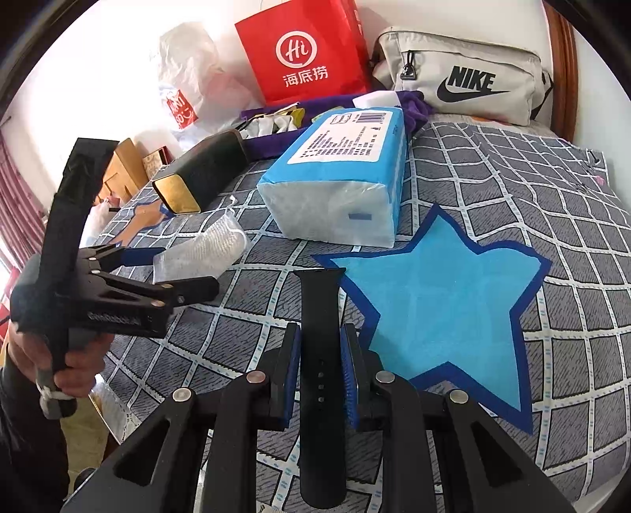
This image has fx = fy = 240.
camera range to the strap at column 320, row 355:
0.12m
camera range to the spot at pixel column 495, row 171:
0.18m
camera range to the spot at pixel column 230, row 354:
0.14m
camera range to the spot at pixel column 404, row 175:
0.21m
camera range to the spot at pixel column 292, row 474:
0.08m
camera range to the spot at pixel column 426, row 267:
0.14m
